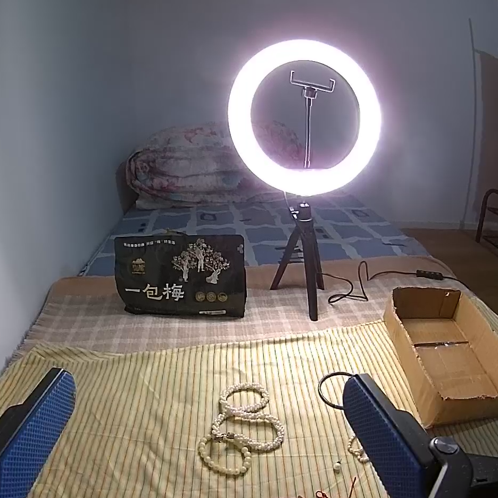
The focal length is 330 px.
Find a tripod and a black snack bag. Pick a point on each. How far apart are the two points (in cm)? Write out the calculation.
Tripod: pixel (304, 222), depth ≈ 55.1 cm
Black snack bag: pixel (173, 272), depth ≈ 57.7 cm
Offset in the image plane ≈ 24.5 cm
Depth offset = 57.7 - 55.1 = 2.6 cm
Straight-line distance = sqrt(offset in the image plane^2 + depth offset^2) = sqrt(24.5^2 + 2.6^2) = 24.6 cm
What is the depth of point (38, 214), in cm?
64.0
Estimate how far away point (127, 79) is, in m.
1.347
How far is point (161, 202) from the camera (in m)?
1.283
